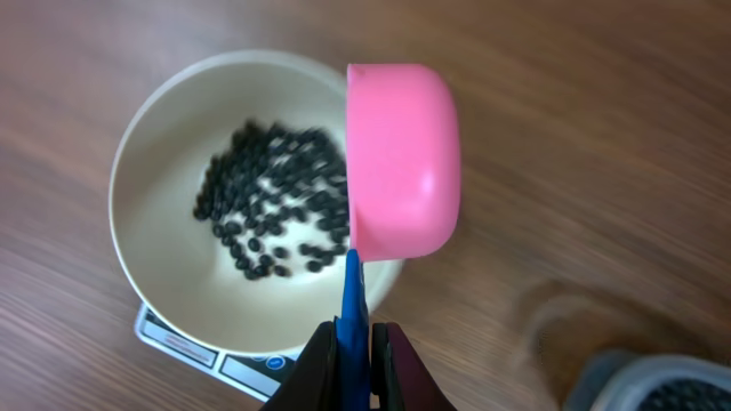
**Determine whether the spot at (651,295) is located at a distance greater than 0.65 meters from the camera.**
no

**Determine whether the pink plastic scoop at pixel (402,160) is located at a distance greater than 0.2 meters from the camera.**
no

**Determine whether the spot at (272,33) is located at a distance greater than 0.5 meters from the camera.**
no

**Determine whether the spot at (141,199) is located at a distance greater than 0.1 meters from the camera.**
yes

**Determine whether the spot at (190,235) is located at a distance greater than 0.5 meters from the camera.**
no

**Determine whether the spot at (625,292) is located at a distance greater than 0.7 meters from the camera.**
no

